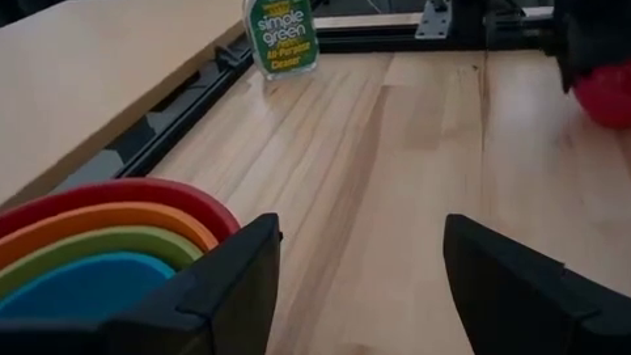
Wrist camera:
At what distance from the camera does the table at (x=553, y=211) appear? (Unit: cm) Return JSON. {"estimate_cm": 37.1}
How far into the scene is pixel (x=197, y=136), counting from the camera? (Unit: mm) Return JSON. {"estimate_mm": 583}
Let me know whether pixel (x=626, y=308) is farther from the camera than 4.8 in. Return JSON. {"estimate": false}
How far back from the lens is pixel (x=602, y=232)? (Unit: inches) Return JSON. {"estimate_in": 13.5}
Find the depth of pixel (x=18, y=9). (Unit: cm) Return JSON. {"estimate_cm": 342.1}
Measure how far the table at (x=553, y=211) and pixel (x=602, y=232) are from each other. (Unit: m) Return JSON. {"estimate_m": 0.042}
